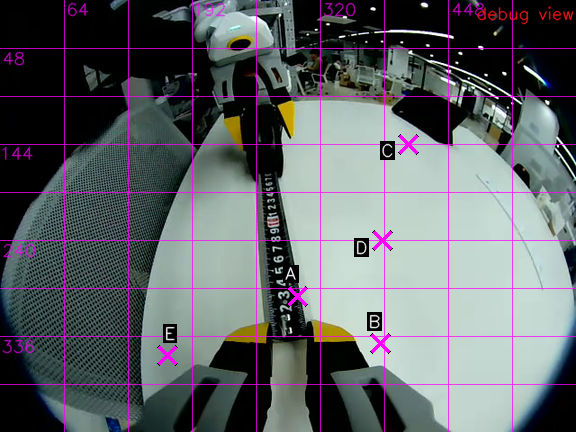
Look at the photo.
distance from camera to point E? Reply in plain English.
Close to 108 mm.
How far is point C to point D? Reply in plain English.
About 260 mm.
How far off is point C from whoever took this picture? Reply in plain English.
295 mm from the camera.
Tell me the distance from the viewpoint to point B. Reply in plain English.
Roughly 113 mm from the viewpoint.
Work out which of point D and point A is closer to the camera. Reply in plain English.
Point A.
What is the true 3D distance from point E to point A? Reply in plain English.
123 mm or so.
